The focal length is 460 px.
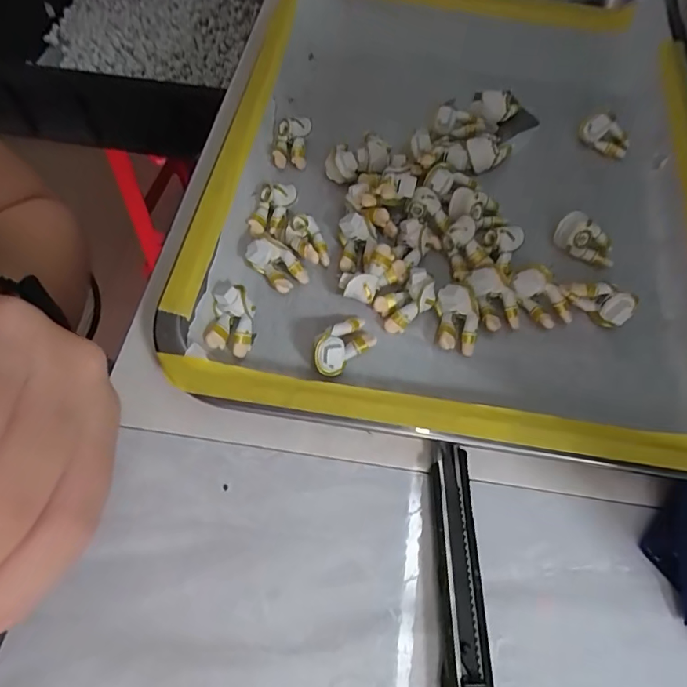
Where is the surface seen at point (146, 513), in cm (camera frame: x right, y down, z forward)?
(-7.8, 6.7, 18.4)

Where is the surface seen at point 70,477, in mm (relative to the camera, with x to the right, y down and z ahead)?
(-70, 35, 120)

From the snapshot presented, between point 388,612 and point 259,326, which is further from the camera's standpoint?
point 259,326

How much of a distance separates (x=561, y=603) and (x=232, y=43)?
815 millimetres

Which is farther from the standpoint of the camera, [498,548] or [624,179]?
[624,179]

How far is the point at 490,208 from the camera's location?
244mm

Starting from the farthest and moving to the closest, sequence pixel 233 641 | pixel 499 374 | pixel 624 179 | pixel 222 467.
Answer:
1. pixel 624 179
2. pixel 499 374
3. pixel 222 467
4. pixel 233 641

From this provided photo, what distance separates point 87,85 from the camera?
1.894 feet

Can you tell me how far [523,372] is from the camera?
214mm

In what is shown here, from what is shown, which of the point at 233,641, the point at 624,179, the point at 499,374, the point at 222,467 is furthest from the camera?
the point at 624,179

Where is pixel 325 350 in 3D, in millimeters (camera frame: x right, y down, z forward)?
(-8, 3, 198)

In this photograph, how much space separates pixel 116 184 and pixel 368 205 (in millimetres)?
770

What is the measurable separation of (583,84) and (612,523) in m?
0.284

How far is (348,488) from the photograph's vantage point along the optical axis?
0.191m

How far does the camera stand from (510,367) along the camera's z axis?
0.215 metres

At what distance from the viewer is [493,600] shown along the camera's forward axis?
0.172 metres

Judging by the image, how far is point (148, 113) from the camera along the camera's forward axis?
557 mm

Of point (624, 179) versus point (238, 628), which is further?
point (624, 179)

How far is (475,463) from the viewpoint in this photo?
0.626 feet

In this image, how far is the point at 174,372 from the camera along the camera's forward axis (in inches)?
7.49

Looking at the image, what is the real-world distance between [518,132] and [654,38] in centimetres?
13.8

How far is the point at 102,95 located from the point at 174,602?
61.6cm
